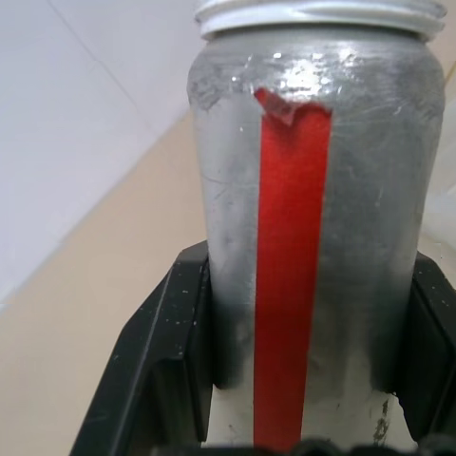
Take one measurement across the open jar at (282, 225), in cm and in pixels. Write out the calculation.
Physical size ≈ 3.6 cm
Opposite edges: (207, 225), (419, 225)
Size in pixels = 419 - 207 = 212 px
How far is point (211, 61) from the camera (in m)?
0.060
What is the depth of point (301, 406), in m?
0.070
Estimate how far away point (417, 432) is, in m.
0.067
